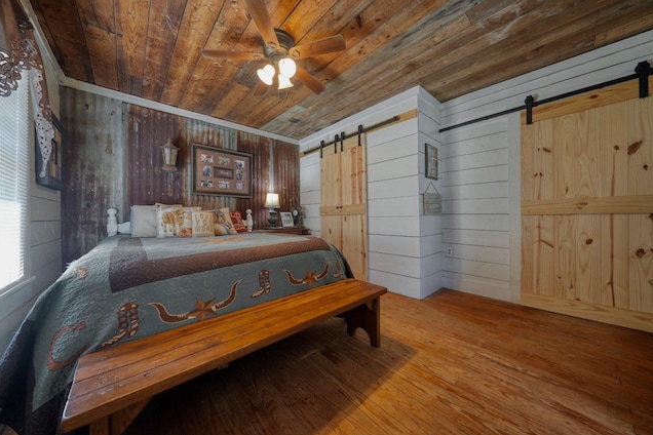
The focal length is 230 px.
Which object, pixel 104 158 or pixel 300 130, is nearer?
pixel 104 158

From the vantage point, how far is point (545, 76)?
224cm

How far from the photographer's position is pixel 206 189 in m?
3.15

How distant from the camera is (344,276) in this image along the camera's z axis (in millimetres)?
1930

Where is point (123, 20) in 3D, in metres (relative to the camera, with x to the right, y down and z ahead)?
(-1.50, -1.46, 1.68)

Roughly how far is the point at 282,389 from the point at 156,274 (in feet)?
3.00

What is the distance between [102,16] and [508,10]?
292 centimetres

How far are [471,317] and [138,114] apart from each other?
425 cm

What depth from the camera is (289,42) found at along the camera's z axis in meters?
1.85

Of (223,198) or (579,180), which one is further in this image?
(223,198)

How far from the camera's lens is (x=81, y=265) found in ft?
3.46

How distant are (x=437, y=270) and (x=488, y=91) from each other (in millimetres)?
2150

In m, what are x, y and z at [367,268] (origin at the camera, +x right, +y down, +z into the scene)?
(0.55, 0.69, 3.11)

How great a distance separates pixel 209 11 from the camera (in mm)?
1614

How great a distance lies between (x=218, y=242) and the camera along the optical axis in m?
1.79

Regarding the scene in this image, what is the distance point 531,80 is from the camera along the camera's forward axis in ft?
7.61

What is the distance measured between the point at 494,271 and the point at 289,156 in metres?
3.47

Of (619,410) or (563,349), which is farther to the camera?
(563,349)

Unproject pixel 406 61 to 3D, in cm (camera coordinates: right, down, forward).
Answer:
(74, -147, 214)

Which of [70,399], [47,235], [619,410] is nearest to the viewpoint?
[70,399]

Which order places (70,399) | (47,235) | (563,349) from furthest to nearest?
(47,235)
(563,349)
(70,399)

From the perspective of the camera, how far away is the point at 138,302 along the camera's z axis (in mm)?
1027

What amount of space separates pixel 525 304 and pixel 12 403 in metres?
3.53
